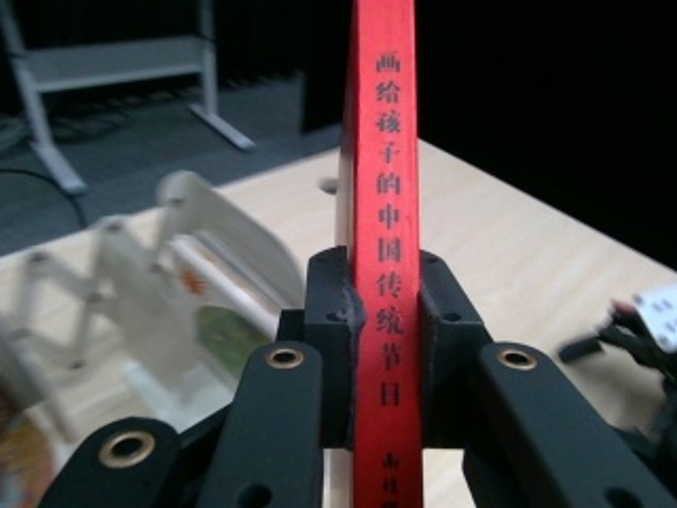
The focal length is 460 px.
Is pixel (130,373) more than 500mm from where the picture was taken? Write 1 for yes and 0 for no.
0

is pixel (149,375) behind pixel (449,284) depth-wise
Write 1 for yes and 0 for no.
1

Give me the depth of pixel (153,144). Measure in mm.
About 2056mm

